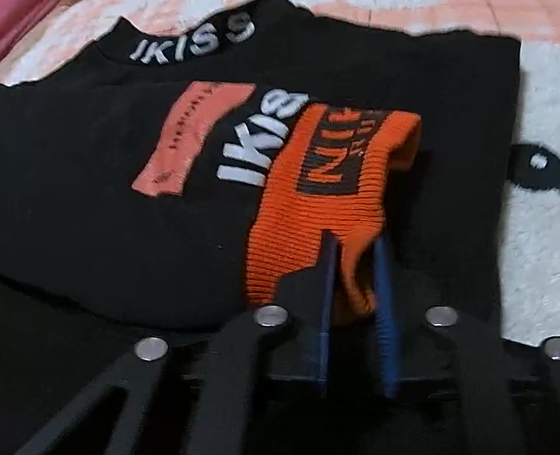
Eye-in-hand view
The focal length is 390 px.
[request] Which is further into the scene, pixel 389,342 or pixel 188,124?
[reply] Pixel 188,124
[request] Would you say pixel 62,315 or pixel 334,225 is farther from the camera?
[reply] Pixel 62,315
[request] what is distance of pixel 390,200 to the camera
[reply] 13.3cm
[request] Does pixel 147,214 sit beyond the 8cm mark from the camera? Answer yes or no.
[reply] Yes
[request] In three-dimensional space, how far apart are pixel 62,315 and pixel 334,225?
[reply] 13.4cm
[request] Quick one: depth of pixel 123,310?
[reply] 14.3cm
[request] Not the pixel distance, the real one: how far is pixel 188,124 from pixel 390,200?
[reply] 9.8cm
